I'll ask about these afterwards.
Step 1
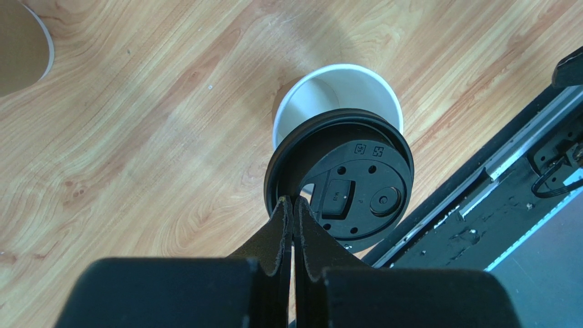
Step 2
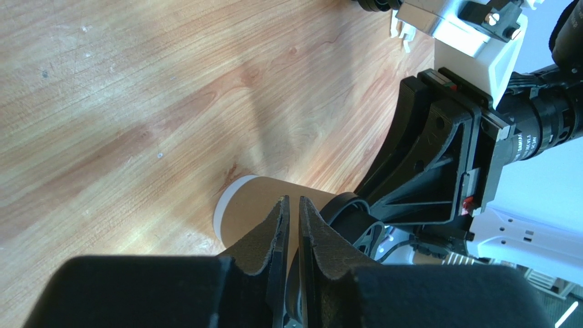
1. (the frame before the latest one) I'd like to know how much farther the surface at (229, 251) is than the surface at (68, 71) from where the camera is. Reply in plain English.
The difference in camera distance, the surface at (229, 251) minus the surface at (68, 71), is 8.5 cm.
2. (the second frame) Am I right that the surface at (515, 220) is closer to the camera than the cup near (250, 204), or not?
no
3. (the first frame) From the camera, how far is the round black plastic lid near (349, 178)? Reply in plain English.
From the lens, the round black plastic lid near (349, 178) is about 15.0 cm away.
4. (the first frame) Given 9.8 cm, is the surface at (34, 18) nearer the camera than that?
no
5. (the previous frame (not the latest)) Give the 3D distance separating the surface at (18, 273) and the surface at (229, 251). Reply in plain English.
Taking depth into account, the surface at (18, 273) and the surface at (229, 251) are 18.7 cm apart.
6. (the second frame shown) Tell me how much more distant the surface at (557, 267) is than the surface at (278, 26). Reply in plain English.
The depth of the surface at (557, 267) exceeds that of the surface at (278, 26) by 15.0 cm.
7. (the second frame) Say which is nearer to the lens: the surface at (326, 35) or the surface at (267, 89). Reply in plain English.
The surface at (326, 35) and the surface at (267, 89) differ in depth, and the closer of them is the surface at (267, 89).
